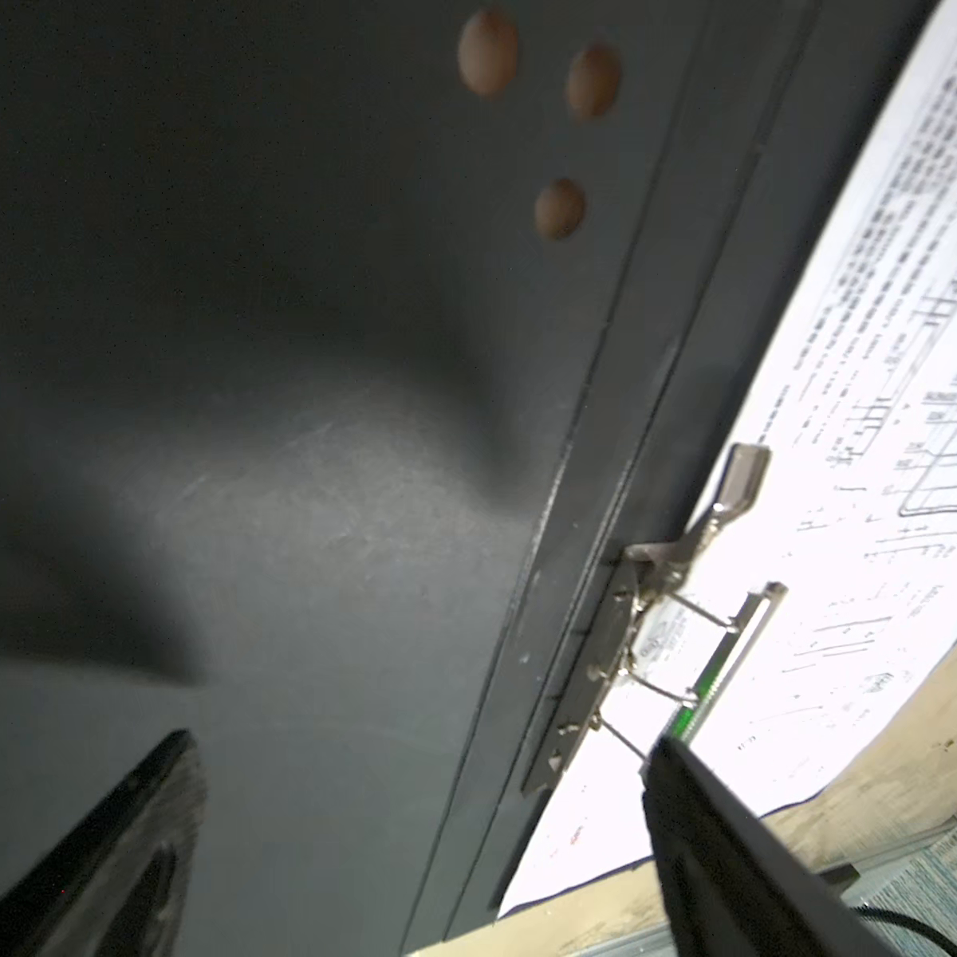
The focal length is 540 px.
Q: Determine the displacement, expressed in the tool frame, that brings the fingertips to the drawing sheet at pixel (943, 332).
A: 124 mm to the right, 57 mm up and 69 mm forward
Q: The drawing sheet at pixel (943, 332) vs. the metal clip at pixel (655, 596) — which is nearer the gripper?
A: the metal clip
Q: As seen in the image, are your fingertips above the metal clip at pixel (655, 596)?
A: no
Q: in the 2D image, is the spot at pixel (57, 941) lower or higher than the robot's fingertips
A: lower
